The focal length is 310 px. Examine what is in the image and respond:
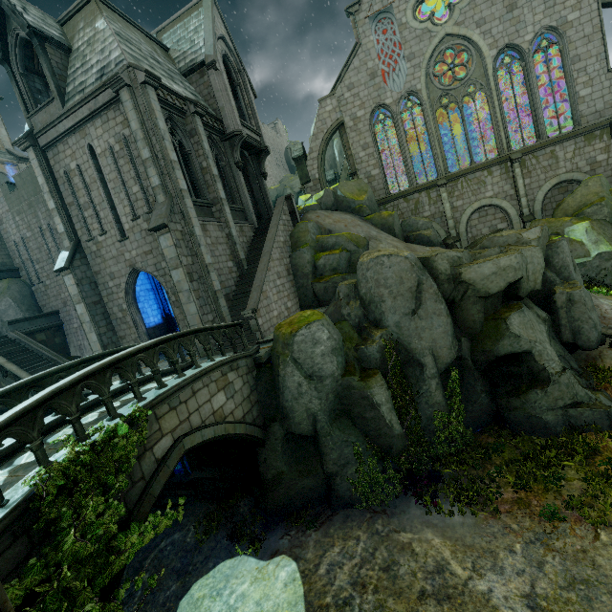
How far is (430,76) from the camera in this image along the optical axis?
22672mm

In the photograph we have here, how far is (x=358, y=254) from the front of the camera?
59.0 ft

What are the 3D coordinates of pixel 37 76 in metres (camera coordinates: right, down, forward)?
(-14.07, -12.06, 16.05)

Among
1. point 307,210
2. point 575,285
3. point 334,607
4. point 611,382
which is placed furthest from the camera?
point 307,210

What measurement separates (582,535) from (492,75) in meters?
26.6

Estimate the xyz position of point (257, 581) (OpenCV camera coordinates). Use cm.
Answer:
(-148, 843, 935)

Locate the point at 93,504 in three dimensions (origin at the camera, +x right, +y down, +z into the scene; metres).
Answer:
(-3.64, 3.40, 5.24)

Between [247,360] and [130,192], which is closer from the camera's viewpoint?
[247,360]

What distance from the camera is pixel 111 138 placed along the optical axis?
14.2 meters

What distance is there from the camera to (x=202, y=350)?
13914 mm

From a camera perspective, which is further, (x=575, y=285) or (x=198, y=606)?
(x=575, y=285)

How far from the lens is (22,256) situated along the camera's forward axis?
2295 cm

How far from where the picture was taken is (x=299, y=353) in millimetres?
10664

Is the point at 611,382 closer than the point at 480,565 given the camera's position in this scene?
No

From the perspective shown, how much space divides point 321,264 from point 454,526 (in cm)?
1286

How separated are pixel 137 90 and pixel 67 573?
52.5 ft

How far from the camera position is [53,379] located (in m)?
8.22

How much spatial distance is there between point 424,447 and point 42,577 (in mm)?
11212

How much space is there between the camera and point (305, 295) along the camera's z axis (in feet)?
58.9

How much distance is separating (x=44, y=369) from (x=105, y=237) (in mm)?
9257

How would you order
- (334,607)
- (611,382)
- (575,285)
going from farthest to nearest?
(575,285), (611,382), (334,607)

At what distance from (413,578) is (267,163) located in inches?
2143

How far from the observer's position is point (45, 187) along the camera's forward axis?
608 inches
